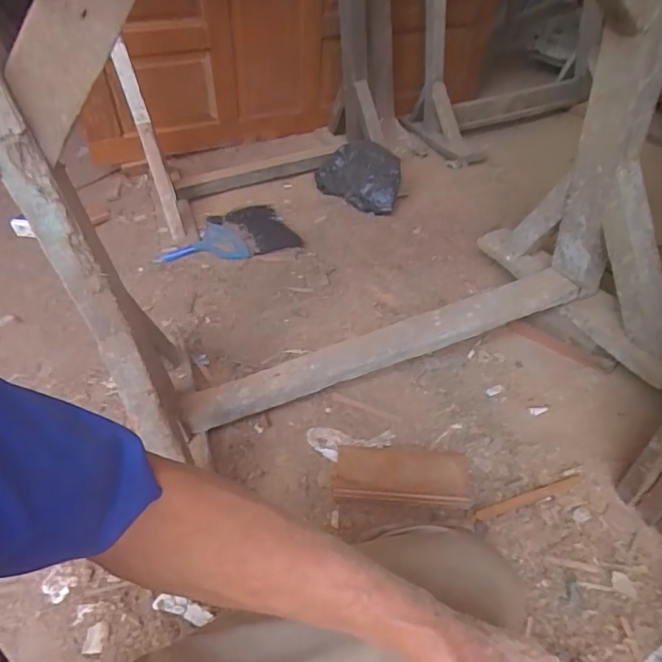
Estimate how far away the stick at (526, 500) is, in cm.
75.9
